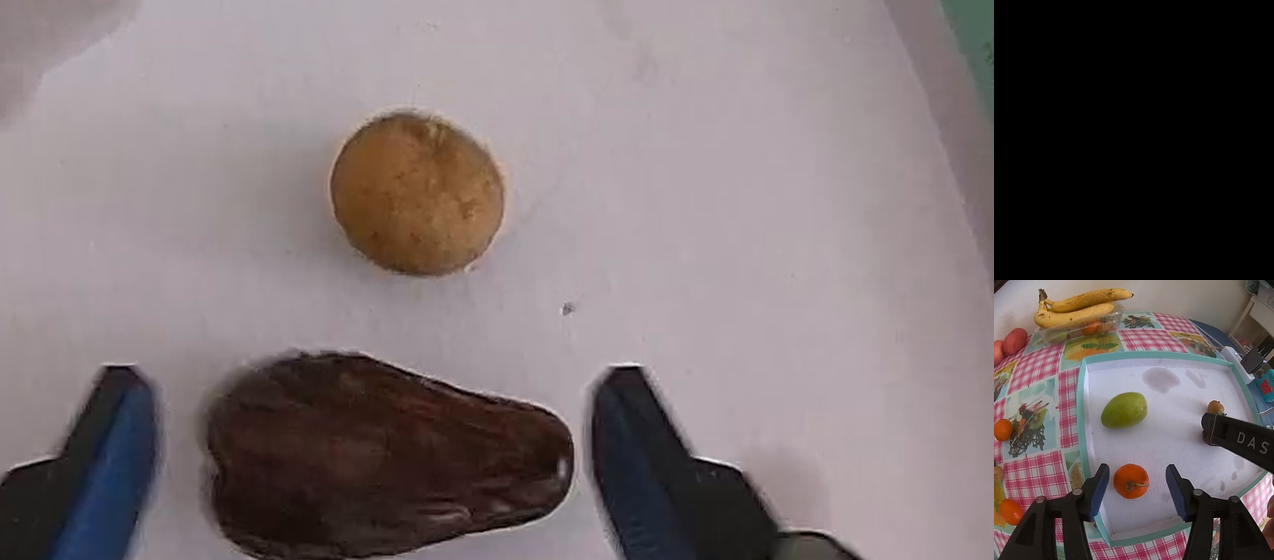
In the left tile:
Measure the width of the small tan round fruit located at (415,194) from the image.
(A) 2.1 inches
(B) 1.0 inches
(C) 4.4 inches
(B) 1.0 inches
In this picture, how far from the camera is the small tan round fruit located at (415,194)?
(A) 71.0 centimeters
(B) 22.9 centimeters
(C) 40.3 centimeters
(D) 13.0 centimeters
(D) 13.0 centimeters
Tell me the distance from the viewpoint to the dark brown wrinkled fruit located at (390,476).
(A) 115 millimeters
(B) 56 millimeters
(A) 115 millimeters
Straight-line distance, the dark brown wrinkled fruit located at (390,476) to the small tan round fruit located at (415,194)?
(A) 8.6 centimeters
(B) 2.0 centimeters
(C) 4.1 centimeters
(C) 4.1 centimeters
